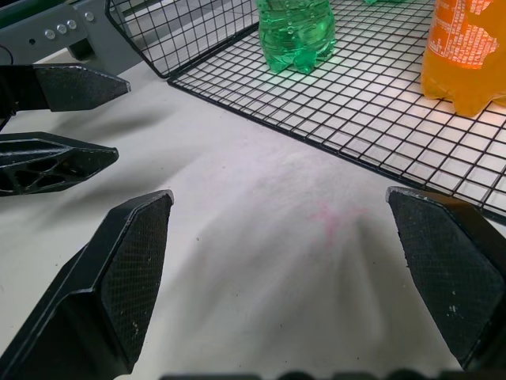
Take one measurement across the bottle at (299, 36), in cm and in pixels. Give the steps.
Actual span ≈ 6.1 cm
Opposite edges: (260, 36), (334, 36)
Span in pixels = 334 - 260 = 74 px
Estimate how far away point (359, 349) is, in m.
0.110
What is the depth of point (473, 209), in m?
0.073
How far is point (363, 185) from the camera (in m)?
0.161
